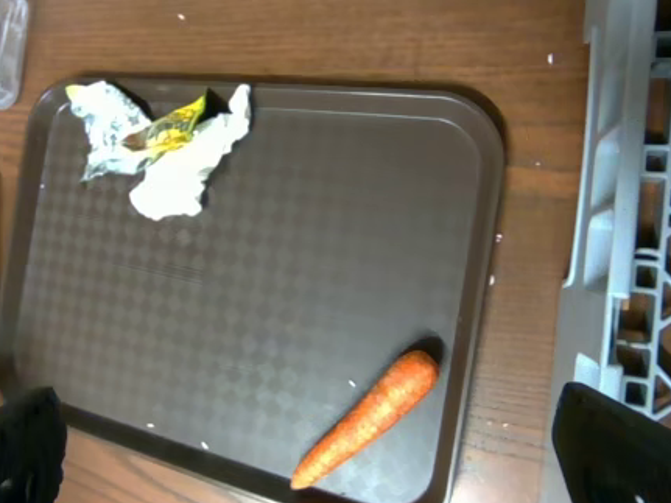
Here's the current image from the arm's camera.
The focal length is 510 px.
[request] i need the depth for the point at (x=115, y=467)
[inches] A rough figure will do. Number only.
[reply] 16
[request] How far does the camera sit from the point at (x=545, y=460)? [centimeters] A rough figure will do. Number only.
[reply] 33
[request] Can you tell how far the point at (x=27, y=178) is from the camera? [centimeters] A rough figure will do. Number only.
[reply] 45
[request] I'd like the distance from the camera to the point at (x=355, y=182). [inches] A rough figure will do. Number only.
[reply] 14
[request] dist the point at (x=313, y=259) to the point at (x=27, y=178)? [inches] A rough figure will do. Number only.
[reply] 11
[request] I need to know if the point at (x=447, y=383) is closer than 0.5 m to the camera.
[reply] Yes.
